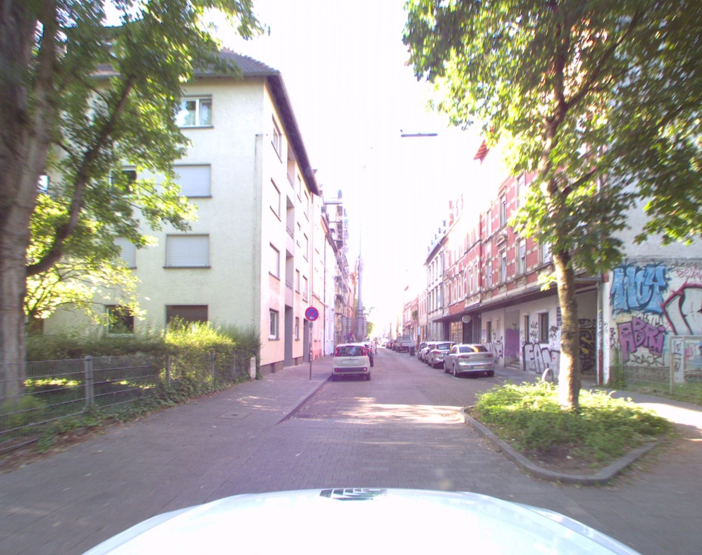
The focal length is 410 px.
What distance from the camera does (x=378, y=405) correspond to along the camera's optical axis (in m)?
9.88

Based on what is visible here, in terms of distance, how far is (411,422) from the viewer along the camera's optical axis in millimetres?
7549

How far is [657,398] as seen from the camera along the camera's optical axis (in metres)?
10.4

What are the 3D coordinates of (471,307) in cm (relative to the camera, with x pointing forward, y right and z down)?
(3138, 908, 231)

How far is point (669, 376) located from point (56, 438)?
16135mm

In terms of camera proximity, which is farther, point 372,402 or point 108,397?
point 372,402

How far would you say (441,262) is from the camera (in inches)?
1837

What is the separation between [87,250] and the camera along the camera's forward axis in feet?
28.0

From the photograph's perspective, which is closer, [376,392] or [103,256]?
[103,256]

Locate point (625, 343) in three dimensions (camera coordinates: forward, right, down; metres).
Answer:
(13.23, 8.85, 2.13)

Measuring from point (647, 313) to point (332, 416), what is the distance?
11142 mm

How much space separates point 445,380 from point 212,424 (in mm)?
11563

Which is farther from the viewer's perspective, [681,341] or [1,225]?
[681,341]

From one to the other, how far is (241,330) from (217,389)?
4754mm

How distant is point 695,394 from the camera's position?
1014 cm

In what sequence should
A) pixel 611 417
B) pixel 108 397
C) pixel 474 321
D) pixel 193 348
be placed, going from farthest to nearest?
pixel 474 321 > pixel 193 348 > pixel 108 397 > pixel 611 417

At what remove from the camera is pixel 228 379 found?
41.0 feet

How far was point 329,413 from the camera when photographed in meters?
8.89

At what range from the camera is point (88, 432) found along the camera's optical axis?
5.81 metres

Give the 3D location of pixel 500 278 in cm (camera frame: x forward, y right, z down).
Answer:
(2504, 894, 15)

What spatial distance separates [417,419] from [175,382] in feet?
18.0

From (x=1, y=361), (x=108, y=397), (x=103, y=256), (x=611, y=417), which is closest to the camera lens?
(x=1, y=361)

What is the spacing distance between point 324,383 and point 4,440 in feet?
35.7
